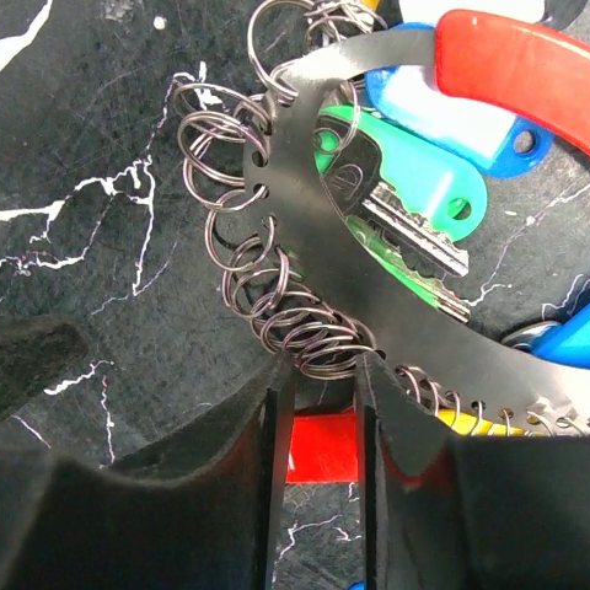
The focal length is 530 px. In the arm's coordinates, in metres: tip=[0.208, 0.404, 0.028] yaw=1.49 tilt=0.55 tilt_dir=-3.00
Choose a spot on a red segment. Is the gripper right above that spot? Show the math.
Red segment: at (513, 64)
Where the gripper would land: (321, 363)
Offset right in the picture ~ 0.043 m
Offset up in the picture ~ 0.076 m
Picture right, in the arm's axes = (cos(yaw), sin(yaw)) = (cos(1.49), sin(1.49)) = (0.081, 0.997)
Picture up, in the arm's axes = (-sin(yaw), cos(yaw)) = (-0.997, 0.081)
Move = offset right * picture right + offset up * picture up = 0.043 * (0.081, 0.997) + 0.076 * (-0.997, 0.081) = (-0.072, 0.049) m
New position = tip + move = (0.208, 0.404) + (-0.072, 0.049) = (0.136, 0.453) m
Distance to move = sqrt((-0.072)**2 + 0.049**2) = 0.087 m
Lined up (within 0.02 m)? 0.087 >= 0.02, so no
